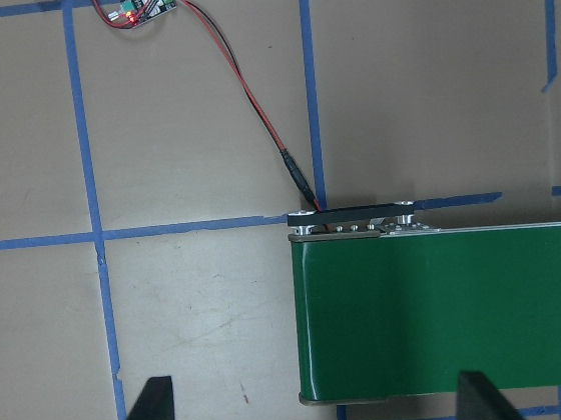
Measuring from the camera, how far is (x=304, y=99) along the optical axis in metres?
0.485

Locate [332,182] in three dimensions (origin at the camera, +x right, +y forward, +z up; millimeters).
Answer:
(55, 492, 29)

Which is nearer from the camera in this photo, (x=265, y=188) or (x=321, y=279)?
(x=321, y=279)

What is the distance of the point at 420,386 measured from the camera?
43.0 centimetres

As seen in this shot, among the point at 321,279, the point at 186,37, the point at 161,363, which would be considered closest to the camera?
the point at 321,279

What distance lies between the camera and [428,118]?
486mm

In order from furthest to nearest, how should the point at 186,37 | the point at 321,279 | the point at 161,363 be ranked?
the point at 161,363 > the point at 186,37 > the point at 321,279

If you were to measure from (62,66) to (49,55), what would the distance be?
0.057 ft

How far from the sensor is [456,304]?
1.391 feet

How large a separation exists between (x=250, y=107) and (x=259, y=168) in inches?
2.53

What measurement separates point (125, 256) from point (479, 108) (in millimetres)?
406

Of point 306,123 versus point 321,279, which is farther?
point 306,123

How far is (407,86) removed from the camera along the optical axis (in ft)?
1.585

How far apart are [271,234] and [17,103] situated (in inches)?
11.89

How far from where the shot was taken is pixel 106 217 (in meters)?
0.497

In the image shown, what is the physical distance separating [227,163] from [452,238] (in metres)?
0.235

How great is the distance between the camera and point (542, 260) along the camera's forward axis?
0.421 metres

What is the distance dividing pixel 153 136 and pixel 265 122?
0.392 feet

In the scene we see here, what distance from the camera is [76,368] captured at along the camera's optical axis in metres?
0.512

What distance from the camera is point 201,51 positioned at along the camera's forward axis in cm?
48.1

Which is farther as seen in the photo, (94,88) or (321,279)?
(94,88)

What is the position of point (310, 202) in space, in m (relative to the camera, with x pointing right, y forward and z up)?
(0.031, 0.491, 0.008)

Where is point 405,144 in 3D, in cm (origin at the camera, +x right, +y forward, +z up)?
(13.1, 48.9, 6.9)
